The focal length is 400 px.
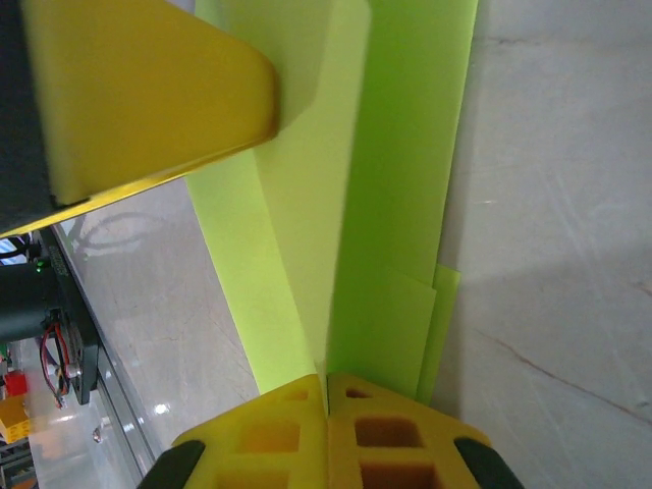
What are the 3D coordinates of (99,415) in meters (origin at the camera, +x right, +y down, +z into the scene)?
(-0.161, 0.123, 0.288)

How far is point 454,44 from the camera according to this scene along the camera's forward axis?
6.4 centimetres

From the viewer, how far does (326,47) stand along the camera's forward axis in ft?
0.247

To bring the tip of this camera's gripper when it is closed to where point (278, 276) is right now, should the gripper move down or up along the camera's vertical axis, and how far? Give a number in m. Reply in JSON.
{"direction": "up", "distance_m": 0.027}

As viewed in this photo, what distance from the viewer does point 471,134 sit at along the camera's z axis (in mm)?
67

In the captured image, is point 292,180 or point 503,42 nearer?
point 503,42

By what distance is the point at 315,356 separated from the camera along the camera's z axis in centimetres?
9.7

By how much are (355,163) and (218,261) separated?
6.3 cm

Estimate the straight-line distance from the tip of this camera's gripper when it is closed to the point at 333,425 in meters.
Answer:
0.026

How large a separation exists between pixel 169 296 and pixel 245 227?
0.076 meters

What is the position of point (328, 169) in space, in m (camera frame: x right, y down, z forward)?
(0.001, -0.016, 0.082)

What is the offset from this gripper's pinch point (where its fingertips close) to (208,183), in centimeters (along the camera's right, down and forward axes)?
(-3.6, -5.4, 3.0)

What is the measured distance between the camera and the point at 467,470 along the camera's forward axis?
0.055 meters

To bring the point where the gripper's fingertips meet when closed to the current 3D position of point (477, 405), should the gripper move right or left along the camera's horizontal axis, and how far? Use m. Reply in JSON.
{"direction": "right", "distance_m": 0.026}

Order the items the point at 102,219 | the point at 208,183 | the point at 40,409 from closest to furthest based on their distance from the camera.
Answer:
the point at 208,183 < the point at 102,219 < the point at 40,409

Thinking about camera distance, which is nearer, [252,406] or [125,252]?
[252,406]

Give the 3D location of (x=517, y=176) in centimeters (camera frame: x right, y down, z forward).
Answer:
(3.0, -1.1, 6.2)

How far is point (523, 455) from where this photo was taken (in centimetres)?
6.5

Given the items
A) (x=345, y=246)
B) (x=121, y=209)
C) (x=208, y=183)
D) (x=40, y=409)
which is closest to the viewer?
(x=345, y=246)

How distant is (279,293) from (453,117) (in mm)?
63

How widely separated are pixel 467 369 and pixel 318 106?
57mm

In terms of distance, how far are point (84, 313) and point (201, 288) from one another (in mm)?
189

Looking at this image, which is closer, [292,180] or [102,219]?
[292,180]

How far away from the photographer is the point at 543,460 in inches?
2.48

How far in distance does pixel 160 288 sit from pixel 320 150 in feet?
0.411

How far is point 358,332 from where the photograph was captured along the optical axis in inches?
3.26

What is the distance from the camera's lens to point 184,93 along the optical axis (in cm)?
6.4
